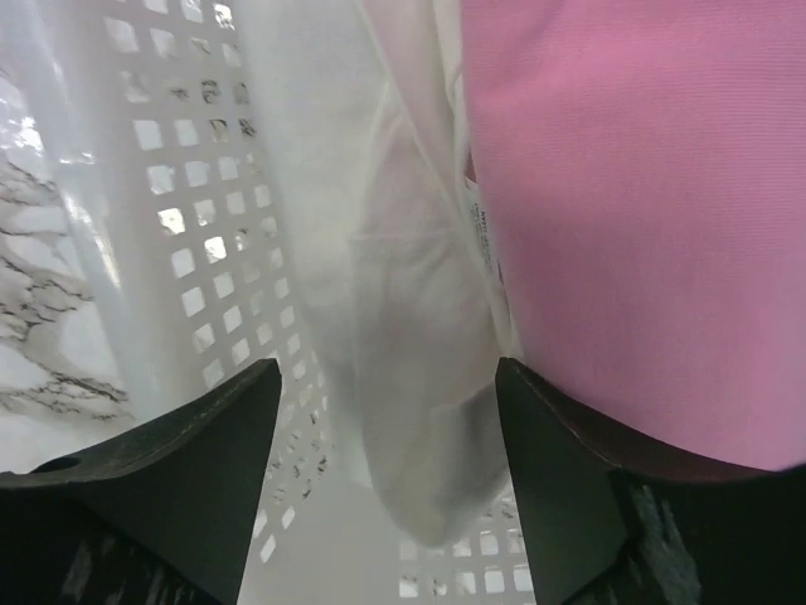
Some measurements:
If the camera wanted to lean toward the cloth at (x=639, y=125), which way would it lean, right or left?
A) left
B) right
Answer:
B) right
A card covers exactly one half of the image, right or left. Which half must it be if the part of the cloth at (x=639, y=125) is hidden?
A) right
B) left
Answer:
A) right
